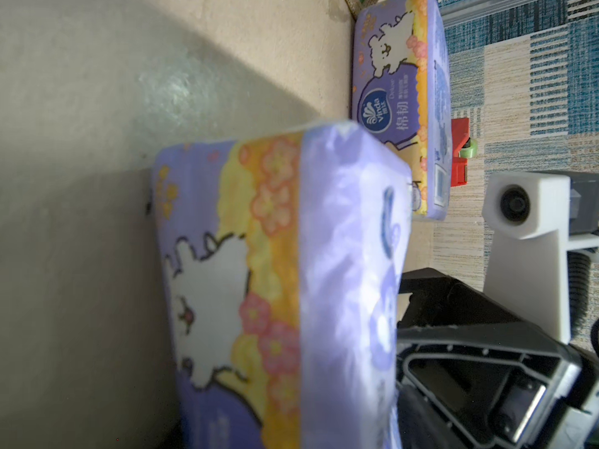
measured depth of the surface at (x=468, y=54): 61.1 cm
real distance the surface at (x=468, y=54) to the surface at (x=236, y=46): 72.8 cm
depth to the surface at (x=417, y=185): 15.6 cm
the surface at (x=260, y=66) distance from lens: 10.8 cm
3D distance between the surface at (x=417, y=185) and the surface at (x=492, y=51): 65.9 cm
